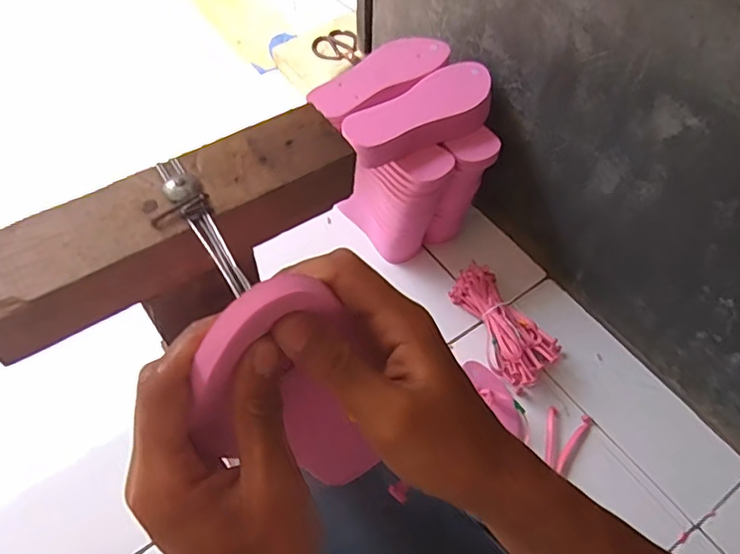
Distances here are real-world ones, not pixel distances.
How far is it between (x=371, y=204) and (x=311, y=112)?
22.10 inches

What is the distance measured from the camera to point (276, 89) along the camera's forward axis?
1.272 metres

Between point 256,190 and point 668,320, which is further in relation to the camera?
point 668,320

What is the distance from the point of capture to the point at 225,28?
5.469ft

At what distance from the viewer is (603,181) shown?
2.451 feet

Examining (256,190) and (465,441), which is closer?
(465,441)

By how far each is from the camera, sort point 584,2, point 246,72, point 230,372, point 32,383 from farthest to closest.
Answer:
point 246,72
point 32,383
point 584,2
point 230,372

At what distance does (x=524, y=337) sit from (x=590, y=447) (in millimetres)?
177

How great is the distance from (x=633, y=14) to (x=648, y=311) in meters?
0.402

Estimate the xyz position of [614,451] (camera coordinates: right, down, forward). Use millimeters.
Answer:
(343, 245, 762)

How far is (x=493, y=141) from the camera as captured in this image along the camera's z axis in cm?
79.6

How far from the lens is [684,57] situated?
0.581 m

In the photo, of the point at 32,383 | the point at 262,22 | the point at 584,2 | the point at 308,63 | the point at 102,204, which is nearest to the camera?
the point at 102,204

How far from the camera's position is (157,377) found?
200 mm

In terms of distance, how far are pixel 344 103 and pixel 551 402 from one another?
537 millimetres

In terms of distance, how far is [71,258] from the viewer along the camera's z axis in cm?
27.1

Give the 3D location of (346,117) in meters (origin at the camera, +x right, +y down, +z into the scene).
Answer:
(-0.034, -0.227, 0.766)

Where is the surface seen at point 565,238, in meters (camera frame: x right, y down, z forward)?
(0.310, -0.062, 0.861)

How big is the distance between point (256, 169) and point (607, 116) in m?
0.557

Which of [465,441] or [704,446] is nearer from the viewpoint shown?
[465,441]

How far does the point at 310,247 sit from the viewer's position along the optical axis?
100.0 cm

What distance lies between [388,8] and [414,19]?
0.072m

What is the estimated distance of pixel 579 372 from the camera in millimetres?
848
